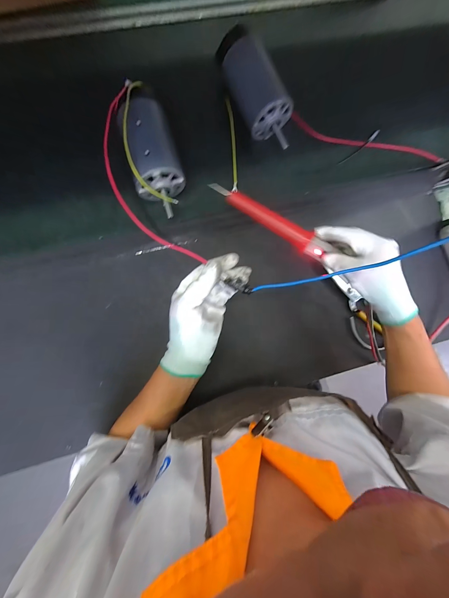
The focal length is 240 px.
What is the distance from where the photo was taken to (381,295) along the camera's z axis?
0.32 meters

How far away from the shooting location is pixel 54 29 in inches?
17.44

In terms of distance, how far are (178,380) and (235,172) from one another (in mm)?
377

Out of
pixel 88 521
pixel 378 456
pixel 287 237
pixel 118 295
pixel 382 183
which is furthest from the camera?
pixel 382 183

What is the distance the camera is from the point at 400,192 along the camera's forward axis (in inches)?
18.81

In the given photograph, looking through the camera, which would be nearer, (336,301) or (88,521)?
(88,521)

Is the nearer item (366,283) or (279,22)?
(366,283)

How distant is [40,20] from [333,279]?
732mm

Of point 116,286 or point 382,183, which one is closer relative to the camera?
point 116,286

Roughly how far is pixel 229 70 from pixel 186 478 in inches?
23.82

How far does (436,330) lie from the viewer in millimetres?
451

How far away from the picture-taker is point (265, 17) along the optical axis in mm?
490

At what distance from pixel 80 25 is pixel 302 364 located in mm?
770

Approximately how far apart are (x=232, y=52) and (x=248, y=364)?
0.55 metres

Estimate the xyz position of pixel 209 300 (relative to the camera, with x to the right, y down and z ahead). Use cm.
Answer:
(-2.2, 0.1, 33.5)

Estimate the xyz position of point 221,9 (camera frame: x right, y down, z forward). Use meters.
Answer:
(-0.006, -0.586, 0.477)

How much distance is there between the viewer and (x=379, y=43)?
0.51 m

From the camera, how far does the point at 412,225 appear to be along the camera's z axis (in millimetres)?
453

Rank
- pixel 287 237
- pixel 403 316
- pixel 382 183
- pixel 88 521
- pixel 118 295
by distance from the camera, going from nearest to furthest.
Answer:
1. pixel 88 521
2. pixel 403 316
3. pixel 287 237
4. pixel 118 295
5. pixel 382 183

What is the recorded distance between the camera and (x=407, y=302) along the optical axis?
0.32m

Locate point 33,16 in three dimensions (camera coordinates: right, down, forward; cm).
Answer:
(-35.9, -53.1, 44.3)

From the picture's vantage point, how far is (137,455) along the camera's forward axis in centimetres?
25.2
